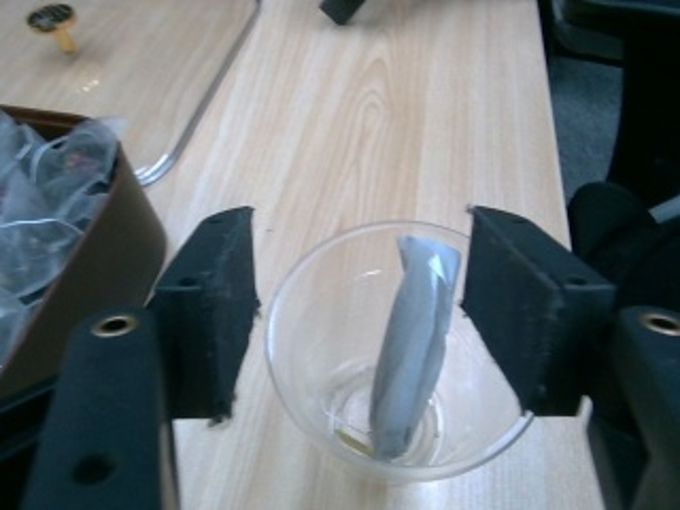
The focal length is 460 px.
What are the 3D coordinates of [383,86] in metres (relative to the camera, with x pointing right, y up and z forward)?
(0.030, 0.116, 0.318)

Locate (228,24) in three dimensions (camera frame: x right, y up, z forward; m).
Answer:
(-0.090, 0.185, 0.368)

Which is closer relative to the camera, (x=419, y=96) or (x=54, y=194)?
(x=54, y=194)

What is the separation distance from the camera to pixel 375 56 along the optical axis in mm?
339

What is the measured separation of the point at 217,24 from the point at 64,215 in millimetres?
250

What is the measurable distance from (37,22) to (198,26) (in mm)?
112

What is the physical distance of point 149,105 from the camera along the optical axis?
0.314 m

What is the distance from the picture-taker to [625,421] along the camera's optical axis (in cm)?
7.0

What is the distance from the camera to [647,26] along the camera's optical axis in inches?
12.16

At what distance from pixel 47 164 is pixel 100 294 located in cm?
6.2

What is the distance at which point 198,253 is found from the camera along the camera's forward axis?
0.292ft

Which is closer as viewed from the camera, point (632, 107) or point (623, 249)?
point (623, 249)

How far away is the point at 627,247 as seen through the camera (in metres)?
0.290

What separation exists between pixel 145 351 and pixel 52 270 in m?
0.129

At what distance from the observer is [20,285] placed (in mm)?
168

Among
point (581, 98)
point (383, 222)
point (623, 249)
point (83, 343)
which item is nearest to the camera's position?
point (83, 343)

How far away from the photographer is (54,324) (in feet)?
0.537

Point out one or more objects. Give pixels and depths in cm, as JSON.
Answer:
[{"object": "grey sachet", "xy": [413, 341], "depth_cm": 11.6}]
